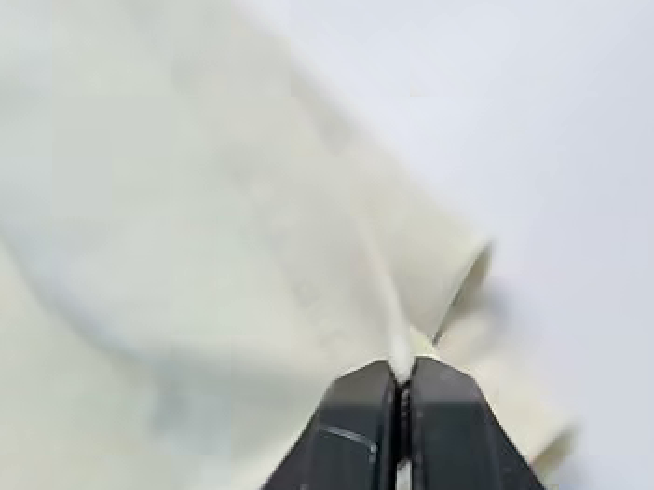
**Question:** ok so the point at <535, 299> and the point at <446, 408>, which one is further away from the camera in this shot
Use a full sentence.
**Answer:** Of the pair the point at <535, 299> and the point at <446, 408>, the one farther out is the point at <535, 299>.

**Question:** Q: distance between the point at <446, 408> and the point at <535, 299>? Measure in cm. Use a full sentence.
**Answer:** A string stretched from the point at <446, 408> to the point at <535, 299> would measure 8.1cm.

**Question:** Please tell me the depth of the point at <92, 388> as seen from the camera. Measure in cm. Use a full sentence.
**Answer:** Measured from the camera, the point at <92, 388> is 16.1cm away.

